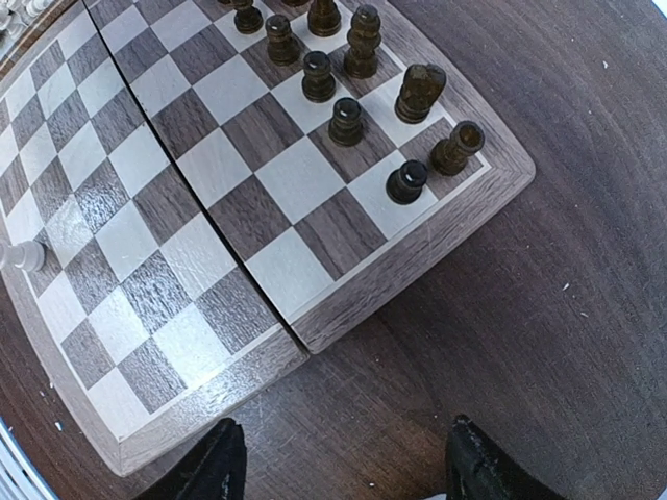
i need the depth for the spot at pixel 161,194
15.5 cm
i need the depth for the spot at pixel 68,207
15.5 cm
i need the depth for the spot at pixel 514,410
17.5 cm
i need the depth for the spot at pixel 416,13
18.9 cm
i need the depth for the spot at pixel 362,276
15.3 cm
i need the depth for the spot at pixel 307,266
15.3 cm
